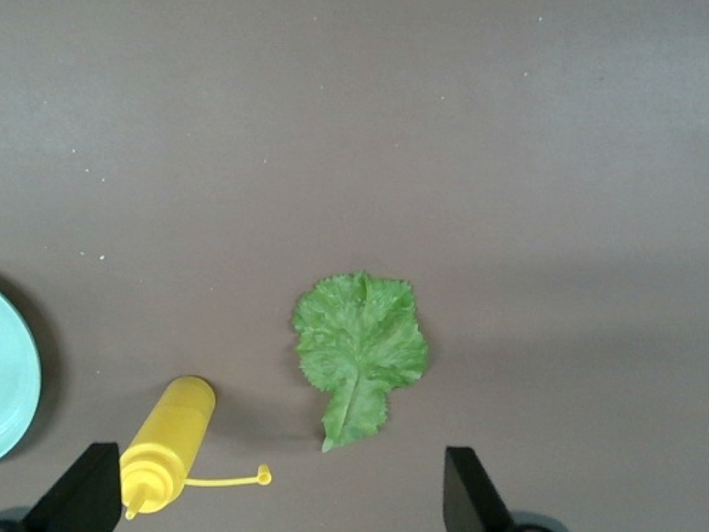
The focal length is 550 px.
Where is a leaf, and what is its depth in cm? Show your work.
Pixel: (364, 348)
Endpoints: (342, 275), (382, 423)
Apparent size = √((382 - 342)² + (423 - 275)²) = 153 px
Actual size ≈ 14.3 cm
Distance = focal length · actual size / apparent size = 550 · 14.3 / 153 = 51.4 cm
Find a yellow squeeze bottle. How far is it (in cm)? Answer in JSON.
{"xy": [157, 461], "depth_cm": 36.8}
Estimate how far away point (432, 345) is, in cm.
50.5
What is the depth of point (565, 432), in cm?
51.9
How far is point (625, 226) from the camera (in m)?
0.489
